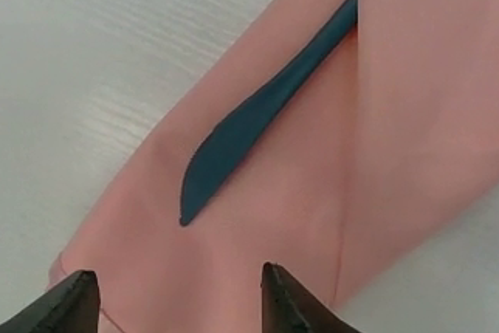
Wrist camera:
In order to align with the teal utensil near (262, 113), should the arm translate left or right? right
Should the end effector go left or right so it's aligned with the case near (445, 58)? right
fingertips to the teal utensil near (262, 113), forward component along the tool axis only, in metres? about 0.06 m
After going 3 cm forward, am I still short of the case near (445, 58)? yes
